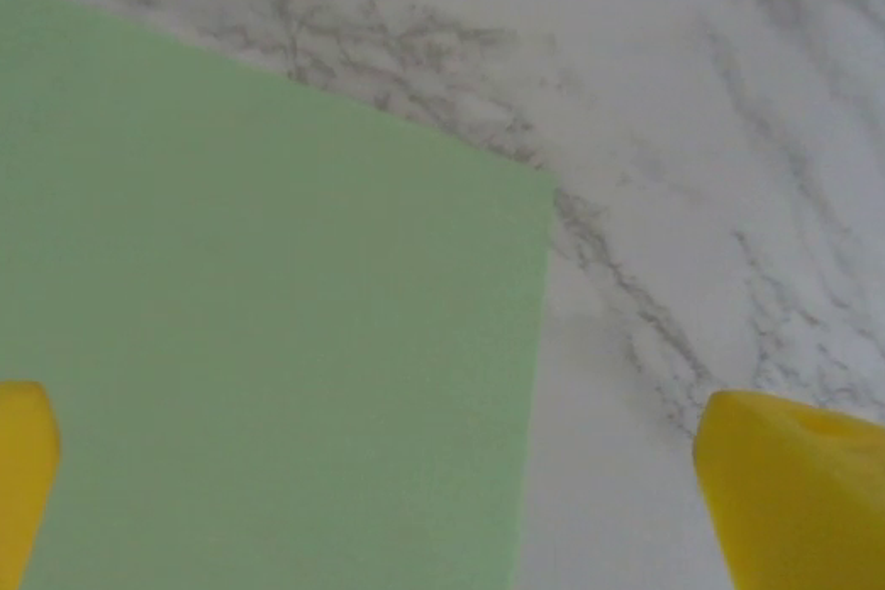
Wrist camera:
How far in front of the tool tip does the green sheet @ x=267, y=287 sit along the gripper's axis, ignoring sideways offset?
Approx. 67 millimetres
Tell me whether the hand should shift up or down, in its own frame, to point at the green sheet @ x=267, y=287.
Down
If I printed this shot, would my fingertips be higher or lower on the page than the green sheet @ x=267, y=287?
Lower
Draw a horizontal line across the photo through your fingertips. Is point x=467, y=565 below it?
Yes
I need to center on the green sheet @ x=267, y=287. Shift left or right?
Left
